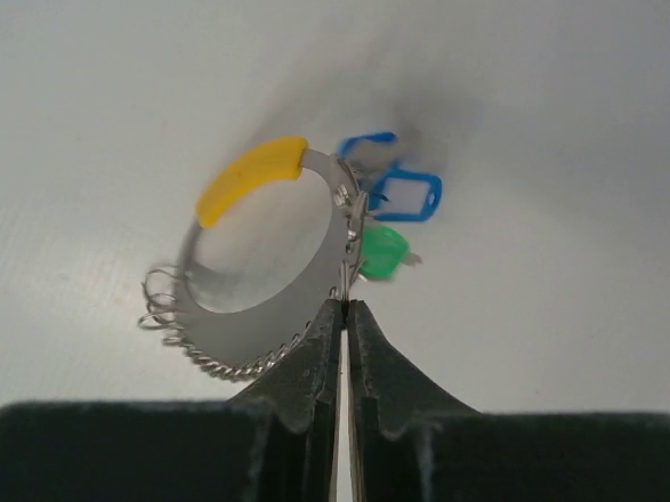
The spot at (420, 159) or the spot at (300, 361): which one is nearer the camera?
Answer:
the spot at (300, 361)
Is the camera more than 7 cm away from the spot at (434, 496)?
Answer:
no
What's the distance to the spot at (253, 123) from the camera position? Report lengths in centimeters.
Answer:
~23.8 cm
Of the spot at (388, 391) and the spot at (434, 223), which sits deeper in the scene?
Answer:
the spot at (434, 223)
